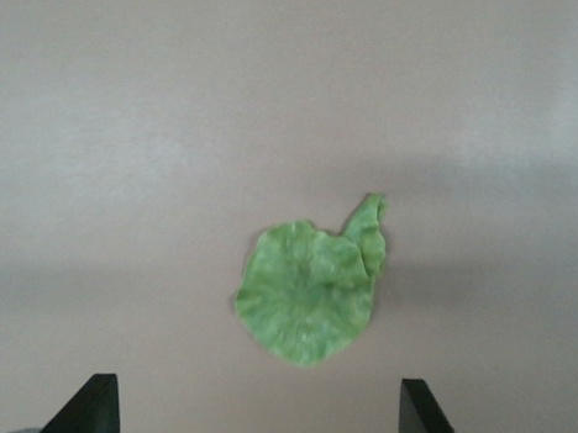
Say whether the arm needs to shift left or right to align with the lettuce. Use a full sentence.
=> The side of the gripper that the lettuce is on is the right.
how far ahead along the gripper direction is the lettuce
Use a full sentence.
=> In the pointing direction, the distance still to close between the jaws and the lettuce is 236 millimeters.
